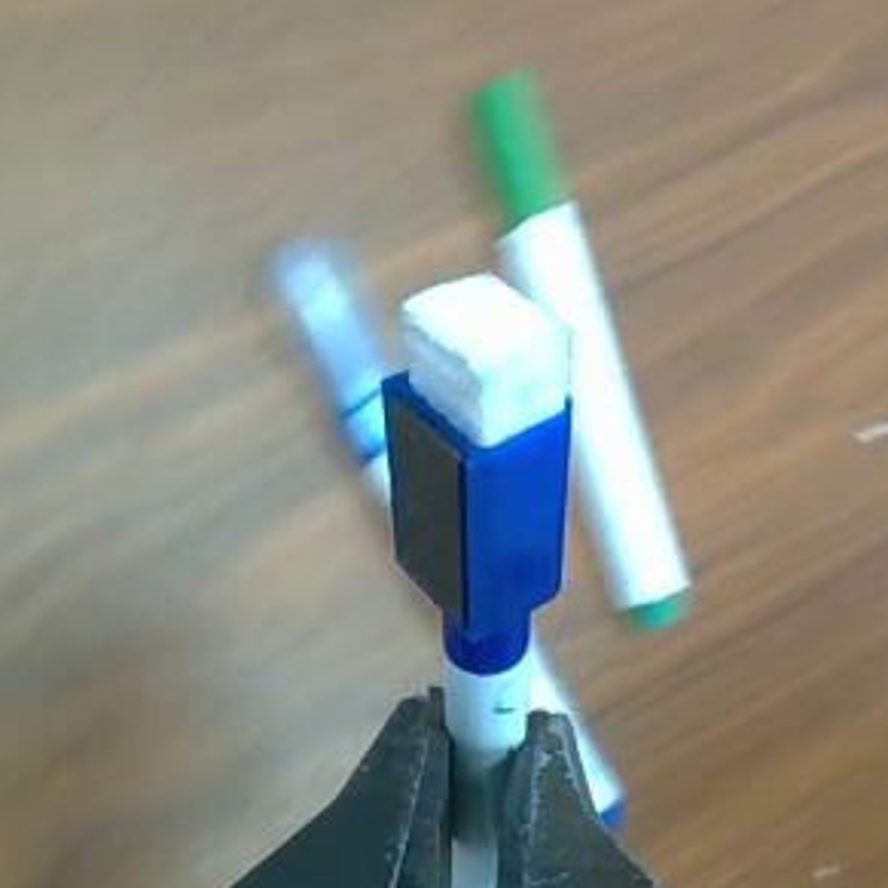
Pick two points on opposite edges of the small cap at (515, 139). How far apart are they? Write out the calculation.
Real span ≈ 2.9 cm
Endpoints: (496, 80), (538, 211)
Span in pixels = sqrt((538 - 496)^2 + (211 - 80)^2) = 138 px
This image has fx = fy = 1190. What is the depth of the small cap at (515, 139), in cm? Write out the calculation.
Depth = focal length * real span / span in pixels = 1190 * 2.9 / 138 = 25.0 cm
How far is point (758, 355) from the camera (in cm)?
29.1
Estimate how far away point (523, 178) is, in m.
0.256
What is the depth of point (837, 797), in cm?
29.1
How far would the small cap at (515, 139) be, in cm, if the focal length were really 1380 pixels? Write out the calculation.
Depth = focal length * real span / span in pixels = 1380 * 2.9 / 138 = 29.0 cm
